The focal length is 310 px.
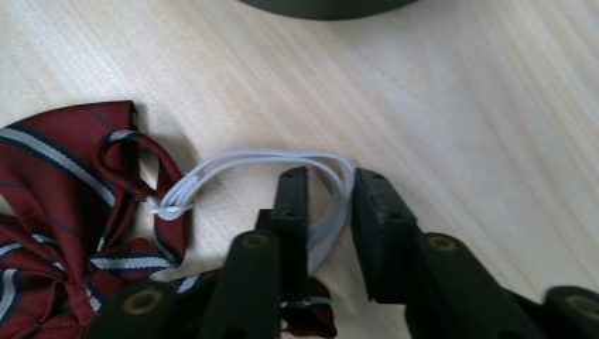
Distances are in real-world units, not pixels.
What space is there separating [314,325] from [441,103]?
0.09 metres

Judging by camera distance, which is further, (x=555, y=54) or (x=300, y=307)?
(x=555, y=54)

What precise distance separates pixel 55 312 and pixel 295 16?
136 mm

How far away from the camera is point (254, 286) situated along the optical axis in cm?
5.7

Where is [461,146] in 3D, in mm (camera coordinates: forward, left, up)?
(113, -60, 9)

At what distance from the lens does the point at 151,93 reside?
0.11 meters

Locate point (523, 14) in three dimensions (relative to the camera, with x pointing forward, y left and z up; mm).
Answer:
(109, -81, 55)

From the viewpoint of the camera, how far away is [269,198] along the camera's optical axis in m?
0.12

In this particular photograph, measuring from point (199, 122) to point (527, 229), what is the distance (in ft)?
0.43

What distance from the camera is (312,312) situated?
0.286ft

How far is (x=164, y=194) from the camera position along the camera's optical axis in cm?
10.9

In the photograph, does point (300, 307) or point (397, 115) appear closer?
point (300, 307)

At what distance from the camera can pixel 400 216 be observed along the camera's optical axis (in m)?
0.07

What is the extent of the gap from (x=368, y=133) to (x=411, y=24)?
42 mm

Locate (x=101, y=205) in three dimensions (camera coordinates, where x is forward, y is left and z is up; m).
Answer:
(0.109, 0.071, -0.013)

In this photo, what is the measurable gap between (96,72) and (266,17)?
2.55 inches

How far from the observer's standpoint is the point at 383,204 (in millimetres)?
76

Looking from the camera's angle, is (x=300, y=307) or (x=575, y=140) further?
(x=575, y=140)

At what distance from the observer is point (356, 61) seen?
0.11 meters

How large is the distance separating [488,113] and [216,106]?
100 mm

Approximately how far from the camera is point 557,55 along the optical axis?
0.363 ft
